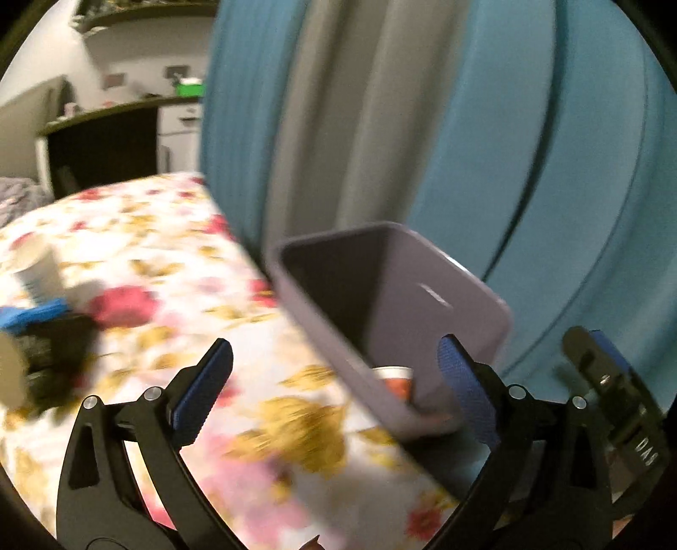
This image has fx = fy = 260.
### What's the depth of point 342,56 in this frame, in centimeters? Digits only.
30.2

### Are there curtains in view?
Yes, there are.

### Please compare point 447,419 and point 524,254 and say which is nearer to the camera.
point 447,419

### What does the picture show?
A robot gripper is near a greyish-purple bin holding a paper cup, beside a surface with a floral cover and blue and grey curtains.

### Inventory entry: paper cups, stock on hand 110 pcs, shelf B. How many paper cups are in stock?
There are 110 pcs in stock.

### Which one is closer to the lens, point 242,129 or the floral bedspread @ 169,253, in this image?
floral bedspread @ 169,253

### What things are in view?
Bin, cups, floral cover, curtains, desk, black gripper.

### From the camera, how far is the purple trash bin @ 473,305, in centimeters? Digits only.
32.0

